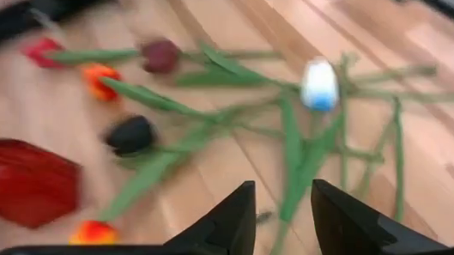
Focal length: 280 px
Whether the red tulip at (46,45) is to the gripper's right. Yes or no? no
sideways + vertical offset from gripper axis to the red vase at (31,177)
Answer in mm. It's 192 mm left and 44 mm down.
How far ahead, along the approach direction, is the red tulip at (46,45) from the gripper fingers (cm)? The red tulip at (46,45): 26.1 cm.
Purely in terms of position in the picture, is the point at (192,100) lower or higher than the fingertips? In the picture, the point at (192,100) appears higher than the fingertips.
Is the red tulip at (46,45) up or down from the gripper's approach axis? The gripper should go up.
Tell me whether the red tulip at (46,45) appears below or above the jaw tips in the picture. The red tulip at (46,45) appears above the jaw tips in the picture.
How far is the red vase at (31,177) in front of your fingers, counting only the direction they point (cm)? 9.9 cm from the fingertips.
